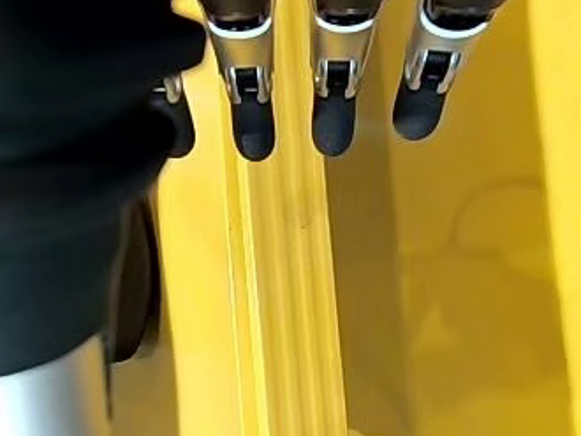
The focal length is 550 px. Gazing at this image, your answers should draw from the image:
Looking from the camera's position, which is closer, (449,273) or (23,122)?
(23,122)

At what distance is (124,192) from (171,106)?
122 mm

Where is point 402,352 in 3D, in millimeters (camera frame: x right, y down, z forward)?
(118, 143, 577)

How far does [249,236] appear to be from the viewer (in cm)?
22.3

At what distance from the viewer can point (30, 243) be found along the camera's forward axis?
5.8cm

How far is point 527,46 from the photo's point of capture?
0.468 metres

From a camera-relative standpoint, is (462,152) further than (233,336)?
Yes

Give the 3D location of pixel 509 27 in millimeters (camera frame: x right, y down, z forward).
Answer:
(188, -163, 480)

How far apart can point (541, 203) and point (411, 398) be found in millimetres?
244

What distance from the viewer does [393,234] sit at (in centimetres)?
58.6

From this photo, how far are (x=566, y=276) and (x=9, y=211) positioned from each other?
1.517 ft

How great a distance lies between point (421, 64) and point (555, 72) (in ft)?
1.220

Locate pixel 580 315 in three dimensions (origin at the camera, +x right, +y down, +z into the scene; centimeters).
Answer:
(23.0, 7.8, 43.2)

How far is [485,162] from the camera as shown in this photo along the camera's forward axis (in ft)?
1.641

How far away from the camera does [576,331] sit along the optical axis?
1.425ft

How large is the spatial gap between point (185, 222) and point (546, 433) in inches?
14.67

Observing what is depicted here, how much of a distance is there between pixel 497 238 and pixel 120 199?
1.554 ft

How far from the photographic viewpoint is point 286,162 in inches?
9.27

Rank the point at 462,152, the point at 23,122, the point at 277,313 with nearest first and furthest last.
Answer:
the point at 23,122
the point at 277,313
the point at 462,152

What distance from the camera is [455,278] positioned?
1.718 feet

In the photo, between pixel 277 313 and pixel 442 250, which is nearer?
pixel 277 313

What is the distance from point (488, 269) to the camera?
0.496 metres

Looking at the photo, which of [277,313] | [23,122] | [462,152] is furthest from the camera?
[462,152]
